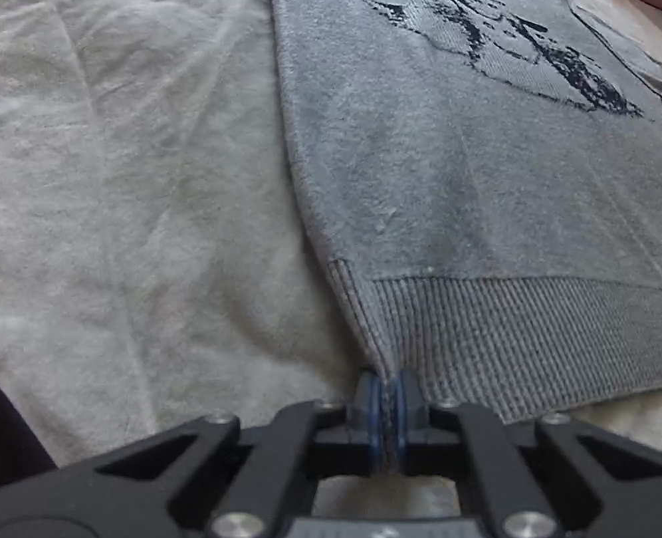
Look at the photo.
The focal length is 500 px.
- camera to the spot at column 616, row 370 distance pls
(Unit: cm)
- 17.9 centimeters
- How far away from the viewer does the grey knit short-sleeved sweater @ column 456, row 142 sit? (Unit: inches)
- 9.3 inches
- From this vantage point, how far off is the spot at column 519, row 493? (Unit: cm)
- 6.5 centimeters
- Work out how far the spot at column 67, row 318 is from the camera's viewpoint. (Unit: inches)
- 5.2 inches
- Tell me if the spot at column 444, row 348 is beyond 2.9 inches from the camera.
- yes
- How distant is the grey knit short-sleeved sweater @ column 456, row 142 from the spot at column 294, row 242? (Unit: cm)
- 11.1 centimeters
